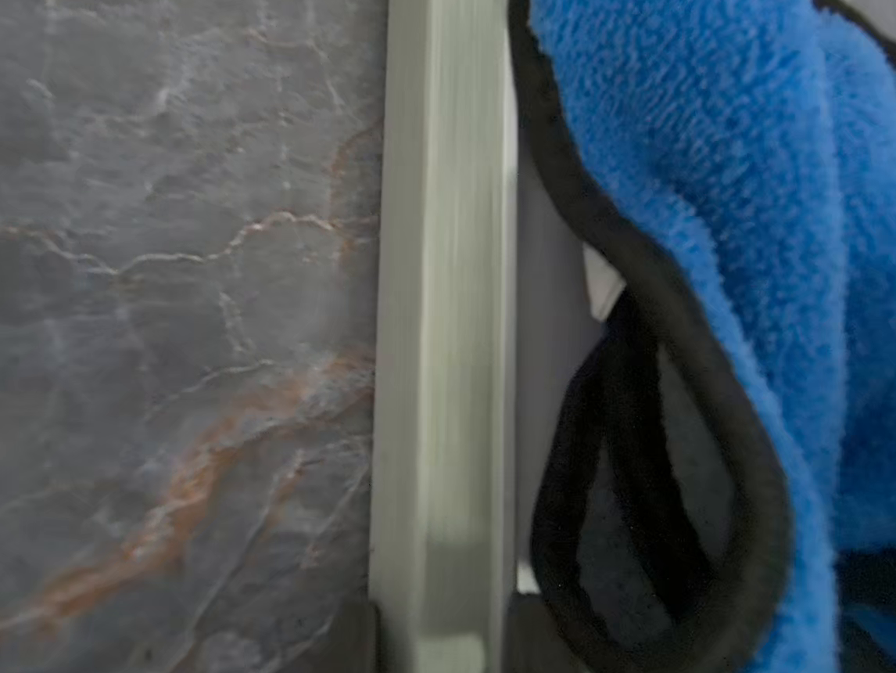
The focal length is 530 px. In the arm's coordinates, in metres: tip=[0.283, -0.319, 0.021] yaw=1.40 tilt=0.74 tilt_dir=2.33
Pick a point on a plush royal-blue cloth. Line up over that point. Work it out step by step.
Plush royal-blue cloth: at (661, 0)
Where the gripper would land: (422, 625)
Offset right in the image ≈ 0.028 m
Offset up in the image ≈ 0.100 m
Image right, in the arm's axes = (cos(yaw), sin(yaw)) = (cos(1.40), sin(1.40)) = (0.170, 0.985)
Image up, in the arm's axes = (-sin(yaw), cos(yaw)) = (-0.985, 0.170)
Move = offset right × image right + offset up × image up = 0.028 × (0.170, 0.985) + 0.100 × (-0.985, 0.170) = (-0.094, 0.045) m
Goal = tip + move = (0.283, -0.319) + (-0.094, 0.045) = (0.189, -0.274) m
Length of the move = √((-0.094)² + 0.045²) = 0.104 m
Lined up before moving (within 0.02 m)? 0.104 ≥ 0.02, so no
